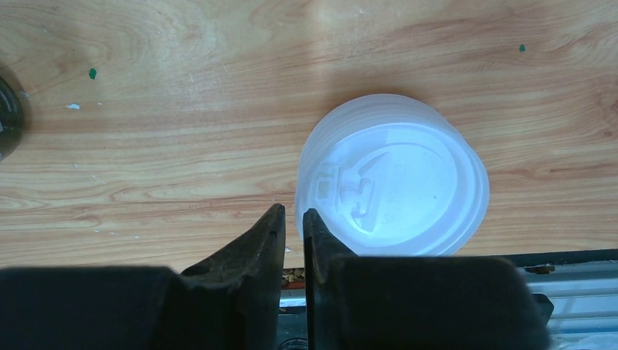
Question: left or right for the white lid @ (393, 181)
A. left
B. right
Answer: B. right

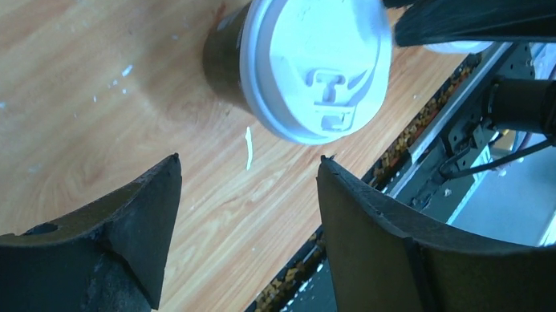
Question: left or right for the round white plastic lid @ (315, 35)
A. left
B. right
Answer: B. right

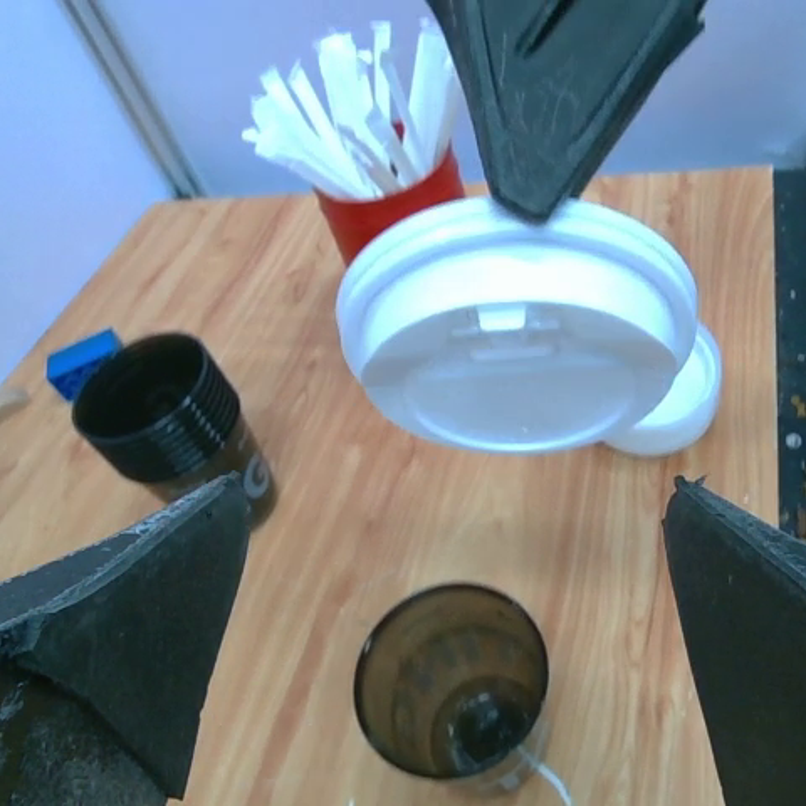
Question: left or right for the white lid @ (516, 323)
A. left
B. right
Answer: B. right

